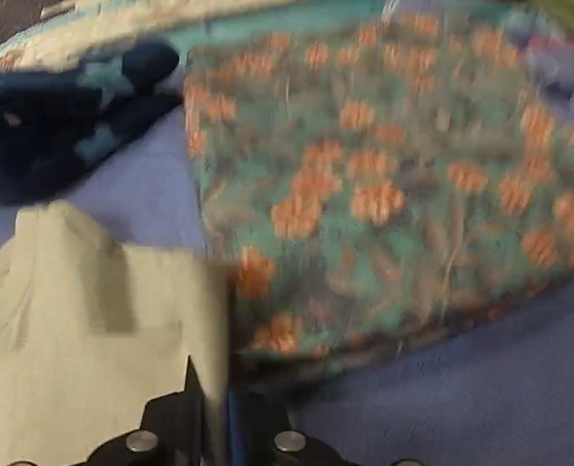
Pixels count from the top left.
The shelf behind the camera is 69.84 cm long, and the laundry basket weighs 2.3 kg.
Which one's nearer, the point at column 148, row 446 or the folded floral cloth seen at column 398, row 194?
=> The point at column 148, row 446, I think.
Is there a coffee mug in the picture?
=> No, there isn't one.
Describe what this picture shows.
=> A black gripper is at a cream cloth on a blue-purple surface, with a green cloth with orange flowers beside it and a dark blue star-patterned item at the upper left.
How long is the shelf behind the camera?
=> 69.84 cm
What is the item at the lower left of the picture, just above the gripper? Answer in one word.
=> Cloth
